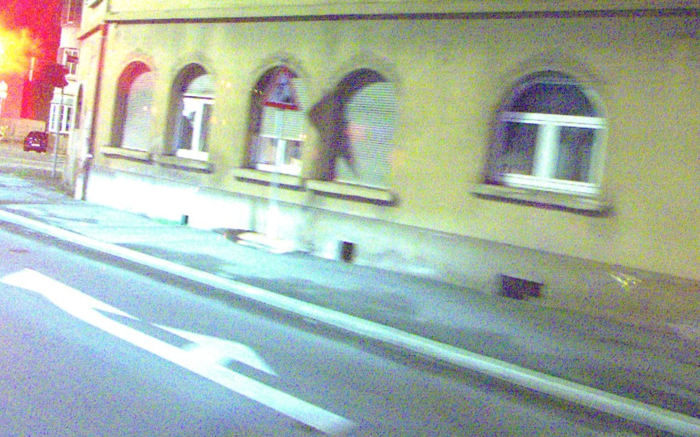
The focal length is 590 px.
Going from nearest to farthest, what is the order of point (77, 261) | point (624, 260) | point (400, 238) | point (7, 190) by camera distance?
point (624, 260) → point (77, 261) → point (400, 238) → point (7, 190)

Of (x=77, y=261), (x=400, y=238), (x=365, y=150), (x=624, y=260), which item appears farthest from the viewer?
(x=365, y=150)

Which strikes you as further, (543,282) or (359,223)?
(359,223)

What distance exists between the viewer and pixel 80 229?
1013cm

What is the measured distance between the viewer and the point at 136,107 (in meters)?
13.2

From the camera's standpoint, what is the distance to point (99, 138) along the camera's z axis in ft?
44.6

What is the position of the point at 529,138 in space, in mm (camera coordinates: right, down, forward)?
(2575, -1107, 8144)

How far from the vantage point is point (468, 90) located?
8.16m

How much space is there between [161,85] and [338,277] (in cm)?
643

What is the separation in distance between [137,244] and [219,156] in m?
2.59

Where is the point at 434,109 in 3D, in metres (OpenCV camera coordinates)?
(1.24, -1.55, 8.51)

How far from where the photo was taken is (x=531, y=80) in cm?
779

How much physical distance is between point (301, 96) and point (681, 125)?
243 inches

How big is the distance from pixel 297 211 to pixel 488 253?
11.5 feet

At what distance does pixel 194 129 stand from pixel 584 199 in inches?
315

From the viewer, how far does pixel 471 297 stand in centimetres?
767

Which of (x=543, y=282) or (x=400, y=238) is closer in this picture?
(x=543, y=282)

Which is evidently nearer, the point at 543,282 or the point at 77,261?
the point at 543,282

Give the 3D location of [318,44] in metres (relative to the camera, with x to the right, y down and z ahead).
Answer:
(-0.50, -2.78, 9.83)

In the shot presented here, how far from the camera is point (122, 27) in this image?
13.2m

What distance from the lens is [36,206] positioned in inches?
493

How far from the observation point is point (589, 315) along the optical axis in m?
7.02

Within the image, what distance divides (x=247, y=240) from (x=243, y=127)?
7.09ft
